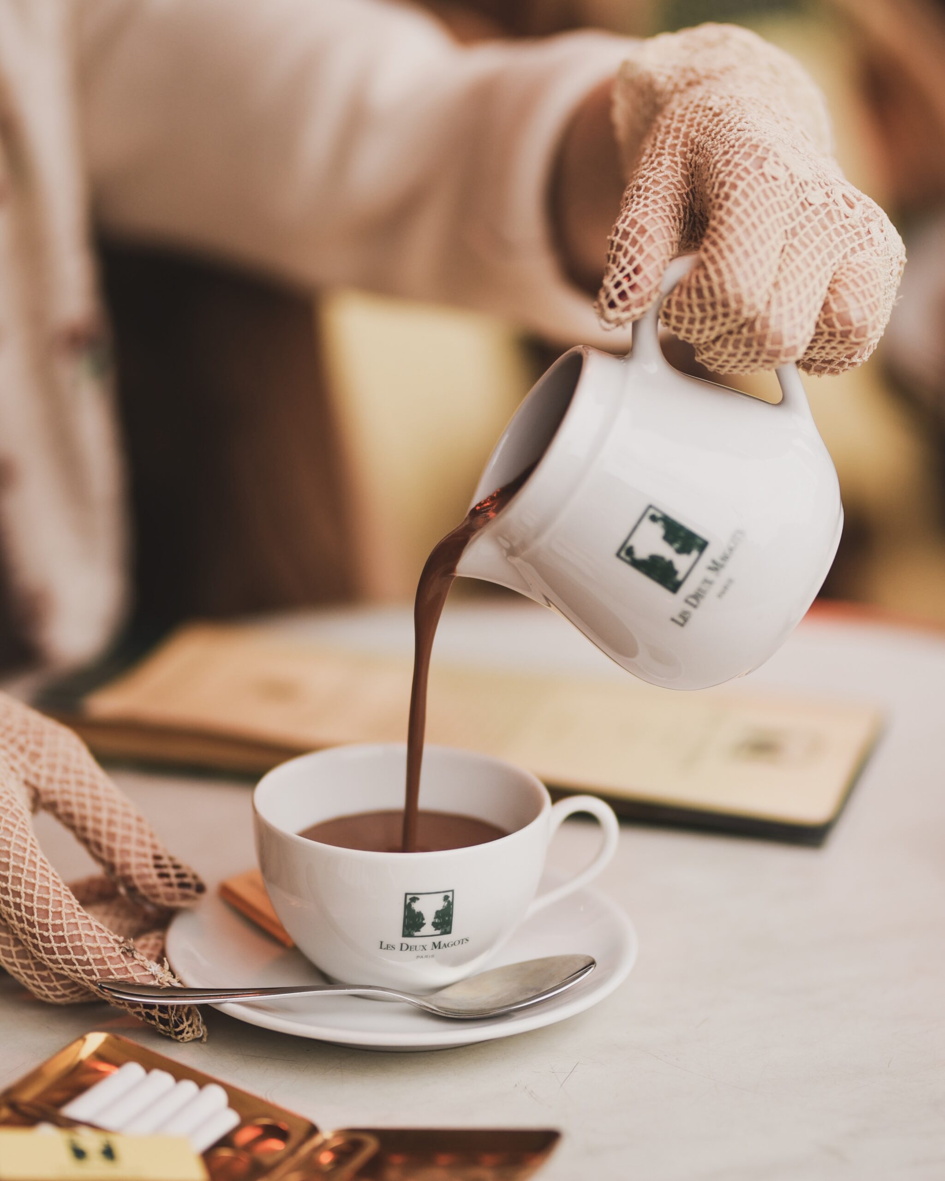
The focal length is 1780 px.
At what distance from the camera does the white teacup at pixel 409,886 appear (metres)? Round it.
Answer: Maybe 0.55 metres.
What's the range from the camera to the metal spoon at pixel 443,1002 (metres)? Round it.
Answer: It's about 0.56 metres away.
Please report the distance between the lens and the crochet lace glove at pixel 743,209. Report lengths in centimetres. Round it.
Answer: The camera is 54 centimetres from the crochet lace glove at pixel 743,209.
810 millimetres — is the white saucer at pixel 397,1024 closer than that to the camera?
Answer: yes
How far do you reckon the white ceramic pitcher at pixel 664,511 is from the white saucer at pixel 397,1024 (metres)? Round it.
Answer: The distance is about 0.18 metres.
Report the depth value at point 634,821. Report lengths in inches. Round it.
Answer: The camera is 29 inches from point 634,821.
